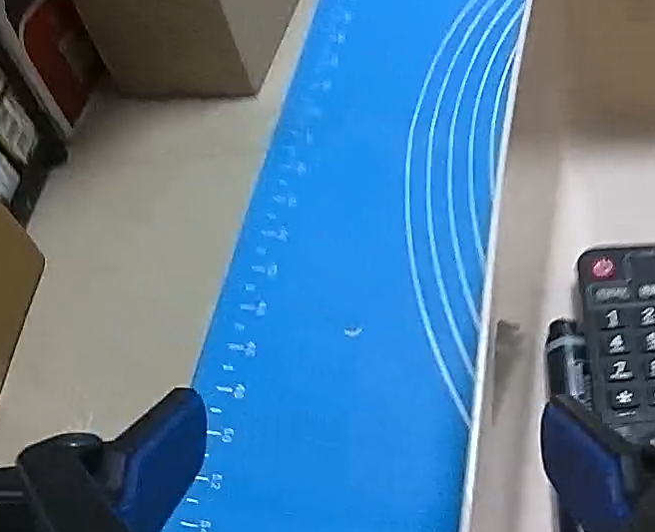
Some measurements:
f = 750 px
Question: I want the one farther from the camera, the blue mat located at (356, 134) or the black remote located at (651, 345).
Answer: Given the blue mat located at (356, 134) and the black remote located at (651, 345), the farther one from the lens is the blue mat.

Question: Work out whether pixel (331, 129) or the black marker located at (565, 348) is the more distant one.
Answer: Between pixel (331, 129) and the black marker located at (565, 348), the one lying at greater depth is pixel (331, 129).

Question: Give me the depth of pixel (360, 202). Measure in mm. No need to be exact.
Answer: From where the picture was taken, pixel (360, 202) is about 340 millimetres away.

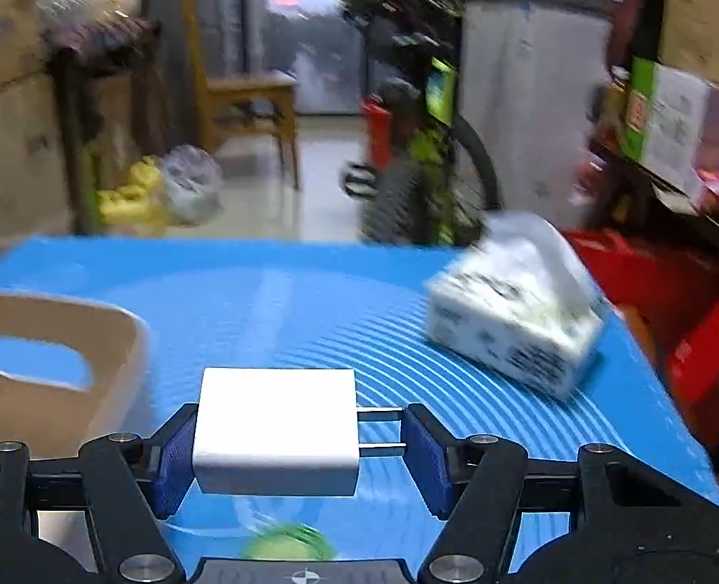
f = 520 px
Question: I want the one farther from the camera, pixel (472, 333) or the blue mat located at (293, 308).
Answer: Given pixel (472, 333) and the blue mat located at (293, 308), the farther one from the lens is the blue mat located at (293, 308).

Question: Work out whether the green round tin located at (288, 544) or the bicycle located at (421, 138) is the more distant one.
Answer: Between the green round tin located at (288, 544) and the bicycle located at (421, 138), the one lying at greater depth is the bicycle.

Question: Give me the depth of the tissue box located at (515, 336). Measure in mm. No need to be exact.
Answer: From where the picture was taken, the tissue box located at (515, 336) is about 373 millimetres away.

